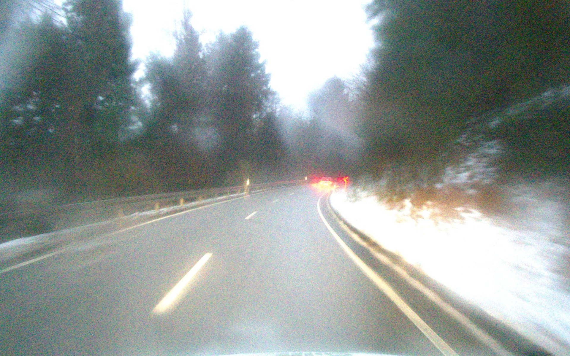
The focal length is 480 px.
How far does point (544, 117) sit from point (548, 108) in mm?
1225

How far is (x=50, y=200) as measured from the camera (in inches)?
755

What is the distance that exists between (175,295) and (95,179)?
23.8m

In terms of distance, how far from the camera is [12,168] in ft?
57.5

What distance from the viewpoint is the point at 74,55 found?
19631 mm

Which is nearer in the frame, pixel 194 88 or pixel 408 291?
pixel 408 291

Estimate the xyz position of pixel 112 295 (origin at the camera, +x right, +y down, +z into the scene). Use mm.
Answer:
(-2243, 1455, 6066)

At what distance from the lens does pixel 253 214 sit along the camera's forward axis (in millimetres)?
19571

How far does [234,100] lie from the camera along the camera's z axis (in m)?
58.7

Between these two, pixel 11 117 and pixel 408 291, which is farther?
pixel 11 117

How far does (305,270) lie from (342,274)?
1.99ft

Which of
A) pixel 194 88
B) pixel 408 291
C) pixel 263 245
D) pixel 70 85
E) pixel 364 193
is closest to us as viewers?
pixel 408 291

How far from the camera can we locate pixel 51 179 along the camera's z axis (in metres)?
19.8

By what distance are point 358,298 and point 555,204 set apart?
291 inches

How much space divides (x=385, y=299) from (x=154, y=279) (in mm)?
3334

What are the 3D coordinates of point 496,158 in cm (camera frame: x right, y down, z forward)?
(611, -47, 1417)

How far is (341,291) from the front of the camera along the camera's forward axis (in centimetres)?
663

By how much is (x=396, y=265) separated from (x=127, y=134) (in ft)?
138

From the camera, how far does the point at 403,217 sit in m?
16.1

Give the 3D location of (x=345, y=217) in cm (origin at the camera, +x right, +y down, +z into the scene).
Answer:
(207, 148, 1775)

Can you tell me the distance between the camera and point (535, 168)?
12659 mm

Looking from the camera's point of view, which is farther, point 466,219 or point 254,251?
point 466,219

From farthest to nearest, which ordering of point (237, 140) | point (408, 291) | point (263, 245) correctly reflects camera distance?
point (237, 140) → point (263, 245) → point (408, 291)
